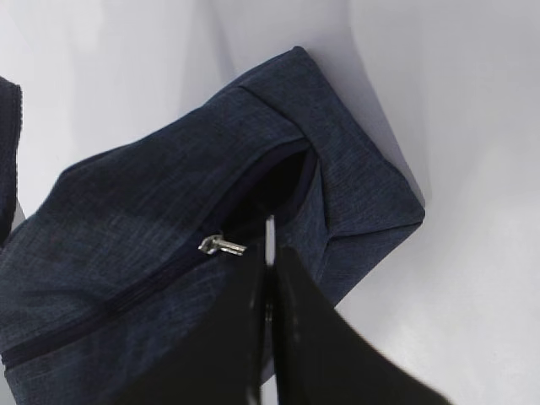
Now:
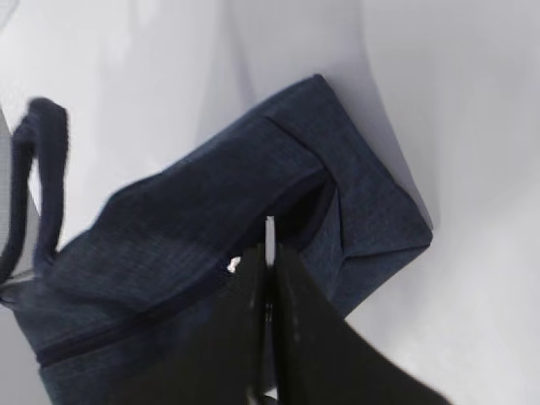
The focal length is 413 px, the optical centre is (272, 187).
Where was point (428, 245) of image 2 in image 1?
[420, 223]
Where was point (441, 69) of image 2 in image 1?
[429, 35]
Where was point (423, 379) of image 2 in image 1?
[418, 359]
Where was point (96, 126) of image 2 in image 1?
[74, 113]
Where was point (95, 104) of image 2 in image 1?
[72, 89]
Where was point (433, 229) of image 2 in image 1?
[425, 206]
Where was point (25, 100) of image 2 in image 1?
hidden
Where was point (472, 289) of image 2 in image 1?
[466, 266]
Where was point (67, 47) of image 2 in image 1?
[40, 31]
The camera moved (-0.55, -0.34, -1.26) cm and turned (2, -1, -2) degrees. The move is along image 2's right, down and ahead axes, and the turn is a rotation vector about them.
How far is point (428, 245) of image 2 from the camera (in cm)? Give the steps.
Same point in image 1: (420, 223)
Lens distortion: small
Without the rotation = (420, 223) rotated by (-2, 1, 2) degrees = (427, 243)
Disparity in y = 243 − 245 = -2 px, too small to triangulate
Estimated depth ≈ 25.9 cm
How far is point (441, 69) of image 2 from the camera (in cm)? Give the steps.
Same point in image 1: (429, 35)
Lens distortion: small
Without the rotation = (429, 35) rotated by (-2, 1, 2) degrees = (440, 56)
Disparity in y = 56 − 69 = -13 px
Pixels from centre = 56 − 187 = -131 px
Depth = (focal length × move down − pixels from centre × move ahead) / disparity = (413 × (-0.34) − (-131) × (-1.26)) / (-13) = (-140.42 − 165.06) / (-13) = -305.48 / (-13) = 23.5 cm
